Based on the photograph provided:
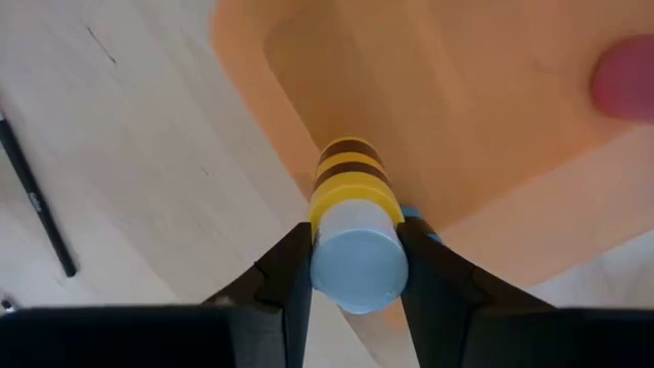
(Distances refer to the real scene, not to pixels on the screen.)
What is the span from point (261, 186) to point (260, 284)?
0.153 metres

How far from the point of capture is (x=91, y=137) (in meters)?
0.197

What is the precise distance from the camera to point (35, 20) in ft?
0.577

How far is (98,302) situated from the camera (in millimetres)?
234

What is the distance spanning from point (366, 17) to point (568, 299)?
262 mm

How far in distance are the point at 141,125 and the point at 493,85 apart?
0.214 metres

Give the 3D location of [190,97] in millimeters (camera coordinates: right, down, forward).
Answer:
(-79, -49, 194)

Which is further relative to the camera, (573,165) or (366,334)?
(366,334)

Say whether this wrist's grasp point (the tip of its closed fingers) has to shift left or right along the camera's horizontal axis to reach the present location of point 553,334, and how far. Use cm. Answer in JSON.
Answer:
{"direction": "right", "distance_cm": 1.8}

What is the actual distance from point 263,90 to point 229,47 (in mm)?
29

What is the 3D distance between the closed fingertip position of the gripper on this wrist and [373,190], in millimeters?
17

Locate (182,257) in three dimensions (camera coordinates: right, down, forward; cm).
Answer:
(-9.8, 5.1, 22.7)

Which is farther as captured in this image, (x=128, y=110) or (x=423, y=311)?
(x=128, y=110)

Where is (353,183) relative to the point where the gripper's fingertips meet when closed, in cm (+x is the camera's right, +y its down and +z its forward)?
(-0.1, -1.8, 0.3)

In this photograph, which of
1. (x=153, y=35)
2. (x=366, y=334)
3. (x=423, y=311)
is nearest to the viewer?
(x=423, y=311)

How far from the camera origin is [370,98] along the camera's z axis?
0.201 m

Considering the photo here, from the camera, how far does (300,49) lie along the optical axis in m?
0.189

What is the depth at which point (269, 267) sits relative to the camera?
0.239 feet

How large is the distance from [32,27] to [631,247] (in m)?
0.416

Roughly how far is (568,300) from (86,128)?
363 millimetres

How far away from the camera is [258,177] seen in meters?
0.212

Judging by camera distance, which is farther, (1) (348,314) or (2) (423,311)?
(1) (348,314)

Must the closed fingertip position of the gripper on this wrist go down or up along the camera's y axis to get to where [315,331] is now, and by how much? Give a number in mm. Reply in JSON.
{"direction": "down", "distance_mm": 97}

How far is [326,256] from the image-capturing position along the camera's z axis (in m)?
0.090

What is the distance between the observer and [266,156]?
20.8 cm

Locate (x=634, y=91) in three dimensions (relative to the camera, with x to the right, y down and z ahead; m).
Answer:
(0.174, -0.051, 0.186)

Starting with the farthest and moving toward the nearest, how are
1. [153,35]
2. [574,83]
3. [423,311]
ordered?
[574,83] → [153,35] → [423,311]
